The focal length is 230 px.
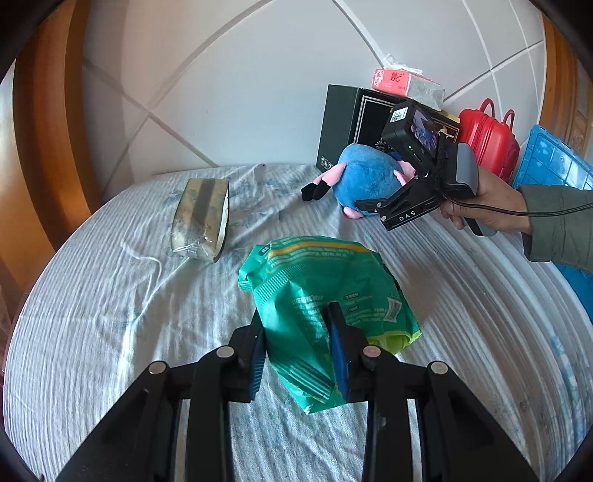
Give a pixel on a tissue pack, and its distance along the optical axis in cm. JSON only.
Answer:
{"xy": [407, 86], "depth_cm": 25.3}

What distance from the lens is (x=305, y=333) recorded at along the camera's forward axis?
96mm

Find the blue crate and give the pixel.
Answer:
(552, 167)

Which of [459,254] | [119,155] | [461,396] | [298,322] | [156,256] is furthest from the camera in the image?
[119,155]

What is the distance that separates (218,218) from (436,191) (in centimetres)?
22.8

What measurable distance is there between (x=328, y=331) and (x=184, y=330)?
13.2 centimetres

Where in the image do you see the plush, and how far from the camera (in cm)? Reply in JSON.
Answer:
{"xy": [365, 178], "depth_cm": 28.6}

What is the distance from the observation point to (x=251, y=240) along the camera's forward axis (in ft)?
0.849

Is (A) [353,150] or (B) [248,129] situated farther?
(B) [248,129]

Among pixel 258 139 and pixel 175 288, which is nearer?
pixel 175 288

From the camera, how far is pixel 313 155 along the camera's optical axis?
46.3 cm

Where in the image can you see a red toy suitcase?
[489,145]

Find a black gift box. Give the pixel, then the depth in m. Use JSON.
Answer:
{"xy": [355, 122], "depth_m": 0.303}

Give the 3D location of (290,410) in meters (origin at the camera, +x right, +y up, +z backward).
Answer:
(-0.004, -0.111, -0.131)

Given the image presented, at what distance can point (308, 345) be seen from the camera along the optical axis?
3.71 inches

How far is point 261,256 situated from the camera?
12.1cm

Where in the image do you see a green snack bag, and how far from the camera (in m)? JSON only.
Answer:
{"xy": [326, 296], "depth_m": 0.111}

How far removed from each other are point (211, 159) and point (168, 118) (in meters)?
0.127

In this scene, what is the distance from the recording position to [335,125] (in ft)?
1.153

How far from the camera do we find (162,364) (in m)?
0.065

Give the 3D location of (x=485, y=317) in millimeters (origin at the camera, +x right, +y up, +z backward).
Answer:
(232, -81, -199)

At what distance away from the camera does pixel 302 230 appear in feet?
0.928

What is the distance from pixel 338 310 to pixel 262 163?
1.297 ft
